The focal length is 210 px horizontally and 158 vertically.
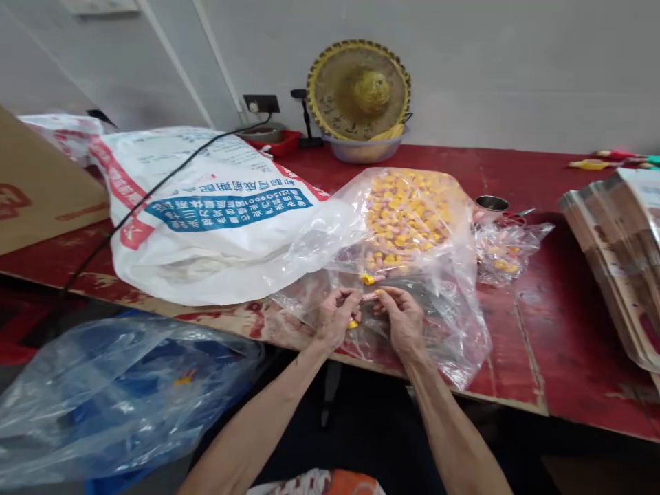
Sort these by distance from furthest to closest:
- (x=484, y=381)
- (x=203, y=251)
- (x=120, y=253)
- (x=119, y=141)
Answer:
(x=119, y=141)
(x=203, y=251)
(x=120, y=253)
(x=484, y=381)

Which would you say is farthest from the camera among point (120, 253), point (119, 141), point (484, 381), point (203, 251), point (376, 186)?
point (119, 141)

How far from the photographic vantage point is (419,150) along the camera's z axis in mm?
939

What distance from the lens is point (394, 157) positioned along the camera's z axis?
90.2 centimetres

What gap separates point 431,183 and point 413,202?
0.427 ft

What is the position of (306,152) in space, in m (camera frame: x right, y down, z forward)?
(-0.120, -0.634, 1.093)

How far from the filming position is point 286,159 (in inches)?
41.13

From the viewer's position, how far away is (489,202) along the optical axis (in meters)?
0.567

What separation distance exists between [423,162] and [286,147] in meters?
0.602

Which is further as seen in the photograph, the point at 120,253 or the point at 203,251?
the point at 203,251

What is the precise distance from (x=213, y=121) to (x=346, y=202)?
3.209ft

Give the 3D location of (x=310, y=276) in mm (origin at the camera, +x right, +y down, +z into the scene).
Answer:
(-44, 87, 492)

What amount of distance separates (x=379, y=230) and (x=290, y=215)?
0.230m

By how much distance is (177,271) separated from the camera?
0.490 meters

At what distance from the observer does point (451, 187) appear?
1.882ft

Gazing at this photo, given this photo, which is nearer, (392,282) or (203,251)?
(392,282)

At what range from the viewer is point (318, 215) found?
19.32 inches

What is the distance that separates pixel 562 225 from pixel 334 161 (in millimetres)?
865

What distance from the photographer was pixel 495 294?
0.435 meters

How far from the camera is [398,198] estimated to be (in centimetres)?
56.0

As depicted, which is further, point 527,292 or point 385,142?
point 385,142

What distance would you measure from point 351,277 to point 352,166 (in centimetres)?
68.8

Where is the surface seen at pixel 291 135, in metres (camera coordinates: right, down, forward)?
(-0.175, -0.674, 0.988)
